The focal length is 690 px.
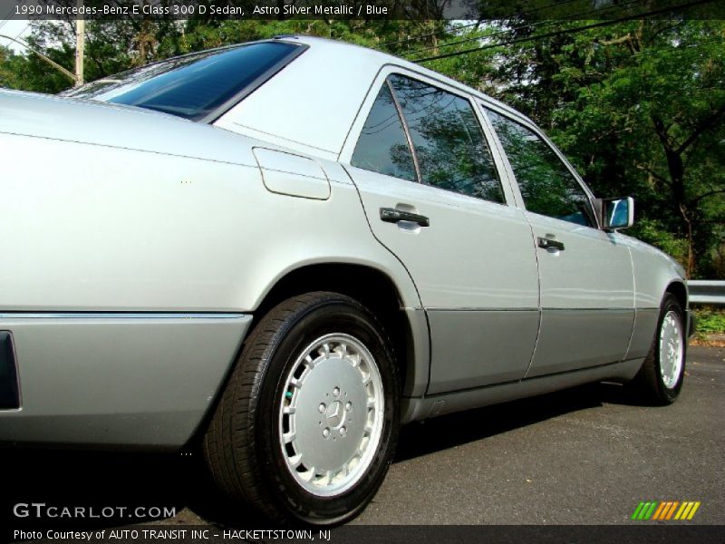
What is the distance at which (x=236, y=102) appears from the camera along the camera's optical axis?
7.50 feet

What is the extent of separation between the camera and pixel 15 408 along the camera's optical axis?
166cm

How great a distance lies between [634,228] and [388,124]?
51.2ft

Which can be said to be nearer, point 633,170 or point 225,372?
point 225,372

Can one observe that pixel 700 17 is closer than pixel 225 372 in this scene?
No

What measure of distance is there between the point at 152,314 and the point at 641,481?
2298 millimetres

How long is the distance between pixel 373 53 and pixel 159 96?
90 cm

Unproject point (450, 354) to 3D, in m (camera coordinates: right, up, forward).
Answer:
(0.35, -0.33, 2.74)

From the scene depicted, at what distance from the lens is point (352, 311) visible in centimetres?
232

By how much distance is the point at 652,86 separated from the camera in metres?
14.0

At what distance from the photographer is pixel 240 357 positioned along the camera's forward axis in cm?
206

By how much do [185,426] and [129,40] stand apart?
28.5 meters

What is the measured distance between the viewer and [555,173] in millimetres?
4016

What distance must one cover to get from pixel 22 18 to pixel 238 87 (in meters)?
28.7

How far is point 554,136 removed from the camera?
54.2 ft

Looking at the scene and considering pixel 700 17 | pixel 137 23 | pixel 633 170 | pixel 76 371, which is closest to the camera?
pixel 76 371

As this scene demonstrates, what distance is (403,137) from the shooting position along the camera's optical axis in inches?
112

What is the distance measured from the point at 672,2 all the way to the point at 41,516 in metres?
16.7

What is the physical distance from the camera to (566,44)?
1683 cm

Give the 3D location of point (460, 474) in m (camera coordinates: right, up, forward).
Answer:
(0.43, -0.88, 3.01)

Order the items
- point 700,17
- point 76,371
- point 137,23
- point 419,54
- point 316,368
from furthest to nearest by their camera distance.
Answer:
point 137,23 → point 419,54 → point 700,17 → point 316,368 → point 76,371

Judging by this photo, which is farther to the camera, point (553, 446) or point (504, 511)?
point (553, 446)

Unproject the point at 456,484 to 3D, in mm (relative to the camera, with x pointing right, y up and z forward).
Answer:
(391, -885, 2869)
